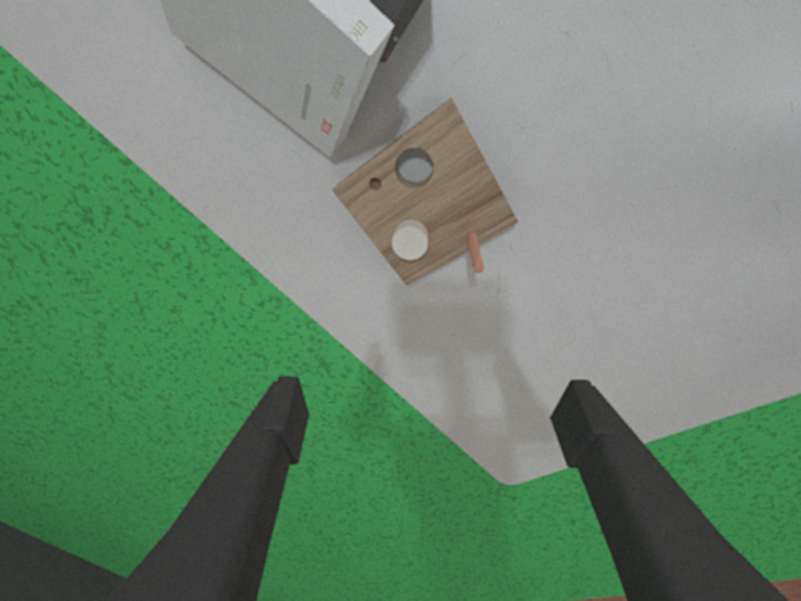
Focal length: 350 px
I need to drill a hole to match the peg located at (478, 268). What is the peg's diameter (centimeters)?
0.5 cm
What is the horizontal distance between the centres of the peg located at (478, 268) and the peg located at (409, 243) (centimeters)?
3.7 cm
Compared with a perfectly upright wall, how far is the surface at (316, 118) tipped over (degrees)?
43°
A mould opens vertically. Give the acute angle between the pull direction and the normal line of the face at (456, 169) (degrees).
0°
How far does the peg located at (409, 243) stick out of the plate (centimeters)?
1.1 cm
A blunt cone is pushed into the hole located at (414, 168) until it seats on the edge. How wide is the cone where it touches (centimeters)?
2.2 cm
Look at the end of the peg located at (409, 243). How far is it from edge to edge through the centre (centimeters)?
2.1 cm
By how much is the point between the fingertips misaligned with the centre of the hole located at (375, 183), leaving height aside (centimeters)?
4.3 cm
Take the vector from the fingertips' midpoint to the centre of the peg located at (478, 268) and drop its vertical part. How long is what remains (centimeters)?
2.3 cm
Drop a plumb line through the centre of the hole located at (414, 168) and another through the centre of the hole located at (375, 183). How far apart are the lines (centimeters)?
2.4 cm
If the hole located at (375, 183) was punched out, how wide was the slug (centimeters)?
0.7 cm
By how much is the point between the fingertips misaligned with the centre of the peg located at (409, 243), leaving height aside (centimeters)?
1.5 cm
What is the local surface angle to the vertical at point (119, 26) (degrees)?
90°
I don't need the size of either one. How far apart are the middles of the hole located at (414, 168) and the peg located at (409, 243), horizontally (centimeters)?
4.0 cm
